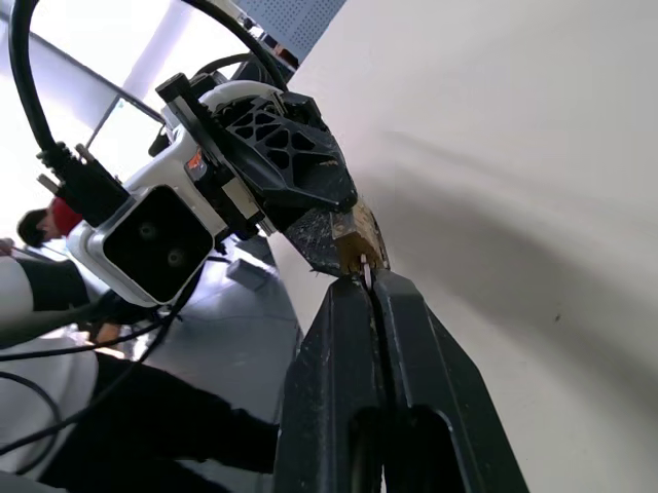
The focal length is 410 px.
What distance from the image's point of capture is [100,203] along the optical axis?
0.16 m

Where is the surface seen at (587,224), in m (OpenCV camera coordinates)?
(0.116, -0.010, 0.179)

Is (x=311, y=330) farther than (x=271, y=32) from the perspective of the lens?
No

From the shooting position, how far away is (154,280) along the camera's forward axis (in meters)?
0.17

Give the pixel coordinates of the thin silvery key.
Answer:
[365, 272]

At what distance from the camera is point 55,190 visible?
0.16 m

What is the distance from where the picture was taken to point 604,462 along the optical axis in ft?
0.45

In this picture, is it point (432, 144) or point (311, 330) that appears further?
point (432, 144)

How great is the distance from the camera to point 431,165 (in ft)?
0.92

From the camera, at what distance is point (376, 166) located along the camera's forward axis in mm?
331

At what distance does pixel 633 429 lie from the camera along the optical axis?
0.14 metres

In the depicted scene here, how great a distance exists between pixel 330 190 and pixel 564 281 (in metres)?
0.13

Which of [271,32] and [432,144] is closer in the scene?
[432,144]

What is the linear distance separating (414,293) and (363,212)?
0.142 feet

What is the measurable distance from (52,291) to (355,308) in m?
0.33

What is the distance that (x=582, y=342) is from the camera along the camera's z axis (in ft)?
0.52

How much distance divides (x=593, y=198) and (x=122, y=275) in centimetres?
20.8

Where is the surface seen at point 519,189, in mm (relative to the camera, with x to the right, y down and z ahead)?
(103, -31, 216)
